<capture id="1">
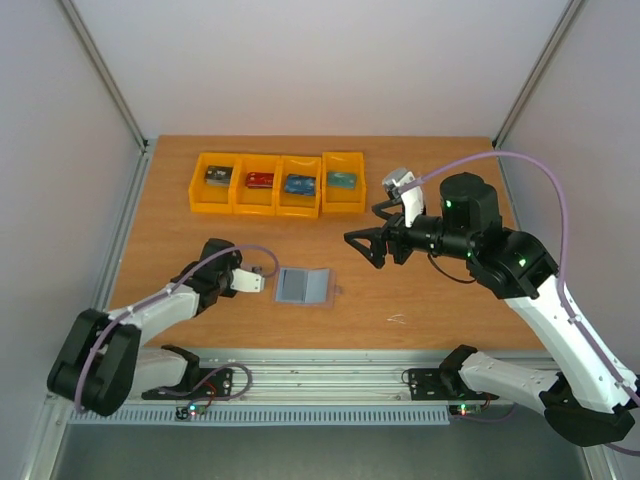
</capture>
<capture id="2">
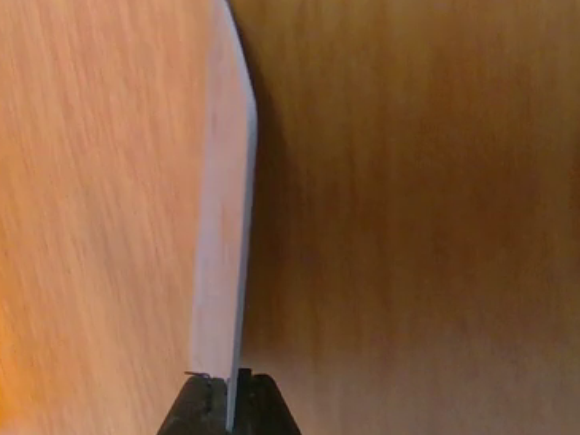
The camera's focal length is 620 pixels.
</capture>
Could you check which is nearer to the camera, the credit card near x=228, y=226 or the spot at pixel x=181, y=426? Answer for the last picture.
The spot at pixel x=181, y=426.
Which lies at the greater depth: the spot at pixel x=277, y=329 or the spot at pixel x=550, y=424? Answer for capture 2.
The spot at pixel x=277, y=329.
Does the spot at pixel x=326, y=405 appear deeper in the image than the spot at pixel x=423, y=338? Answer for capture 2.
Yep.
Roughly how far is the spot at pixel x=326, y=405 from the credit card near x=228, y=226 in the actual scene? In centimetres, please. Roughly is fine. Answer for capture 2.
4 centimetres.
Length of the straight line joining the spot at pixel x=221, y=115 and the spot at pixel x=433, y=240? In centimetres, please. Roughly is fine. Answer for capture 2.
4 centimetres.
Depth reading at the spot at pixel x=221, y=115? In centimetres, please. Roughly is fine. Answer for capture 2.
10 centimetres.
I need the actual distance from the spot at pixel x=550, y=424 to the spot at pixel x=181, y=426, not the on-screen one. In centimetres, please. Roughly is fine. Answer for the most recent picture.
5 centimetres.
